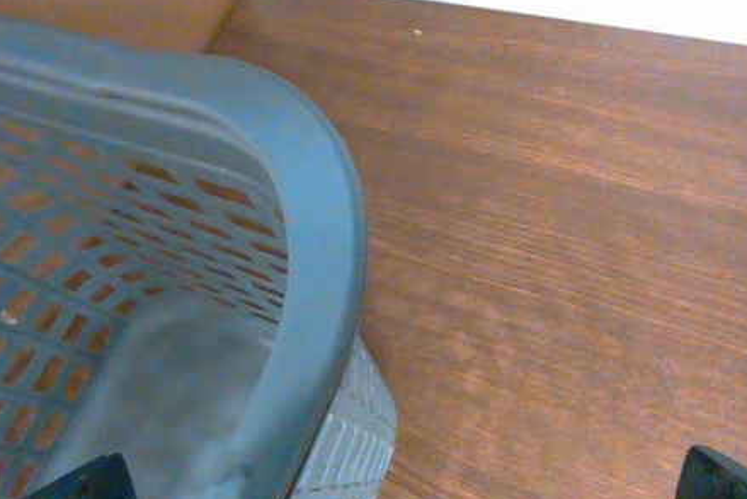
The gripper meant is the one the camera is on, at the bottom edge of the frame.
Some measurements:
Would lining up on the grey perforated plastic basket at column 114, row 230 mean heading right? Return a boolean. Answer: False
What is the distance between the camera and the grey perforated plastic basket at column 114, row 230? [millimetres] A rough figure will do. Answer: 318 mm
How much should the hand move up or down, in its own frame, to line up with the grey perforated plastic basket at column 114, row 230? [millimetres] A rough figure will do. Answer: Down by 39 mm
